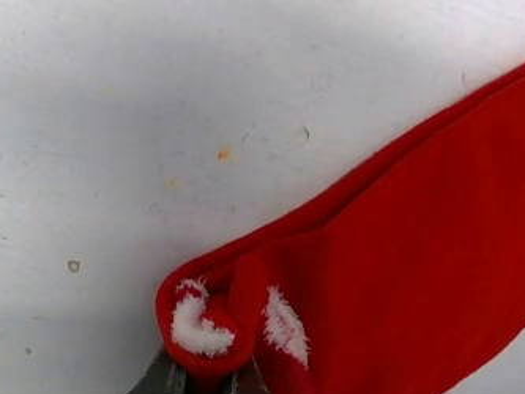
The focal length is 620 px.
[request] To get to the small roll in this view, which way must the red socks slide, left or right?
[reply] left
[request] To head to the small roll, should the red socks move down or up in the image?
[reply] down
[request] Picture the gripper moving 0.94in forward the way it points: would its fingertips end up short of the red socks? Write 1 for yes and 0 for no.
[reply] 1
